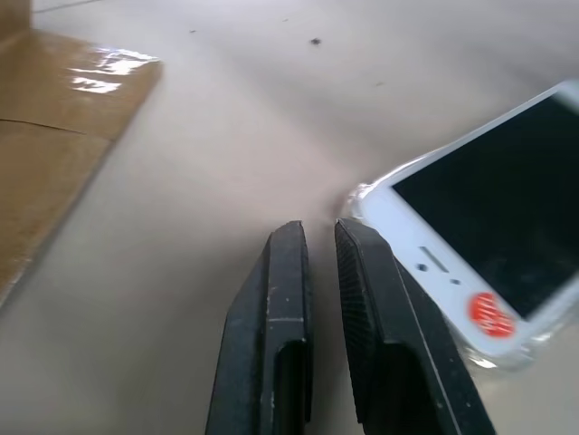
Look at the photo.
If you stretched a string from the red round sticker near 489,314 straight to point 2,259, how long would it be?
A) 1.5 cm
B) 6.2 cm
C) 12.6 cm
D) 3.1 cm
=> C
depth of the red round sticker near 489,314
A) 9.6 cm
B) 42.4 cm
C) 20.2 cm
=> A
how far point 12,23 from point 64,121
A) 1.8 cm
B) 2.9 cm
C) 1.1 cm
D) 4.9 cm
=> D
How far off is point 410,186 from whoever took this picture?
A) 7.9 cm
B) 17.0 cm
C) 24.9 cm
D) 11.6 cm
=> D
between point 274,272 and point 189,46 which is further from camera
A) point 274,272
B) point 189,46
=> B
